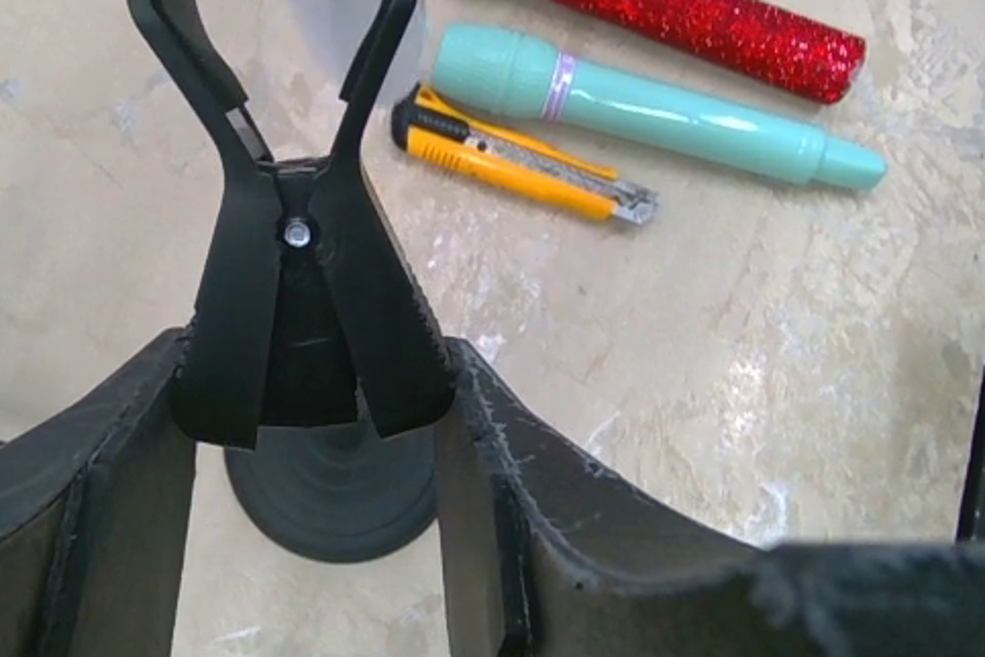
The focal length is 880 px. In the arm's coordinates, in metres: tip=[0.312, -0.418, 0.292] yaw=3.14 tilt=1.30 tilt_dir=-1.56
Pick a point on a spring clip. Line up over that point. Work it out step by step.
Spring clip: pixel (294, 203)
Spot straight below the gripper: (319, 353)
Error right in the image ~ -0.001 m
Error up in the image ~ 0.010 m
Image right, in the arm's axes = (cos(yaw), sin(yaw)) = (cos(3.14), sin(3.14)) = (-1.000, 0.002)
Image up, in the arm's axes = (-sin(yaw), cos(yaw)) = (-0.002, -1.000)
Move = error right * image right + error up * image up = -0.001 * (-1.000, 0.002) + 0.010 * (-0.002, -1.000) = (0.001, -0.010) m
New position = tip + move = (0.312, -0.418) + (0.001, -0.010) = (0.313, -0.428) m
Distance to move = sqrt(0.001**2 + (-0.010)**2) = 0.010 m
Lined up already (within 0.02 m)? 0.010 < 0.02, so yes
